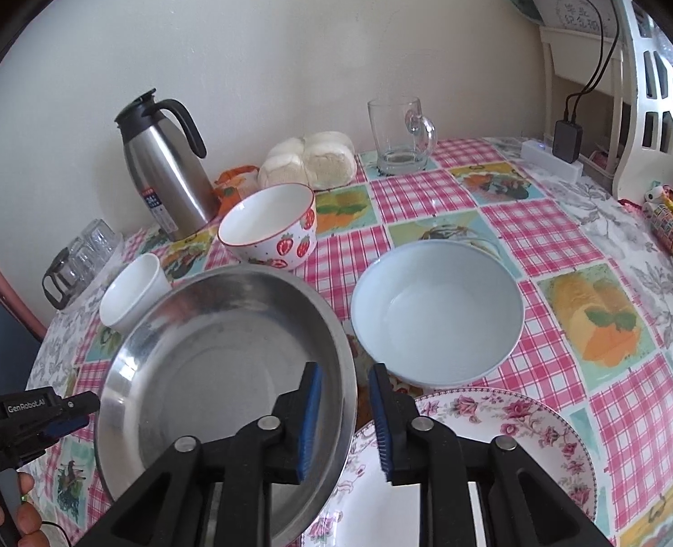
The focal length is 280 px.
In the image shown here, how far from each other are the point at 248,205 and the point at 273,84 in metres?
0.299

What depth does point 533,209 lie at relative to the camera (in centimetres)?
28.1

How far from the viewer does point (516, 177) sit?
338 millimetres

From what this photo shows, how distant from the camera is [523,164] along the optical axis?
363 millimetres

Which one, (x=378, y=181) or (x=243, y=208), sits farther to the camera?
(x=378, y=181)

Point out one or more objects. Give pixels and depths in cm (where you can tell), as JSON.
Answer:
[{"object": "pale blue bowl", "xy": [438, 314], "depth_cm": 19.1}, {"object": "glass mug", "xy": [400, 133]}, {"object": "floral plate", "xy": [495, 436]}, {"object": "strawberry bowl", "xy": [269, 230]}]

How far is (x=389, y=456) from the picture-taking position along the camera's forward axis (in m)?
0.063

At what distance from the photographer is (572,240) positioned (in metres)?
0.233

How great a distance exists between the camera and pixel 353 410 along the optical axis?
125 millimetres

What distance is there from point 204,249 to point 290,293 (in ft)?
0.855

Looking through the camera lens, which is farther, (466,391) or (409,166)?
(409,166)

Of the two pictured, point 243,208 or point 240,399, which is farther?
point 243,208

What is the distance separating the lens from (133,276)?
0.314 metres

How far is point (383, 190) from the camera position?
37.4cm

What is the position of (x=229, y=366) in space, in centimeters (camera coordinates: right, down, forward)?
(-8.5, 7.2, 19.8)

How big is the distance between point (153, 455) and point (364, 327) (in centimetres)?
19.8

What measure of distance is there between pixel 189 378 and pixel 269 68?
519 mm

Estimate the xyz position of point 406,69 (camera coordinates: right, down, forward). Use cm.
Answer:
(13.0, -39.7, 41.4)
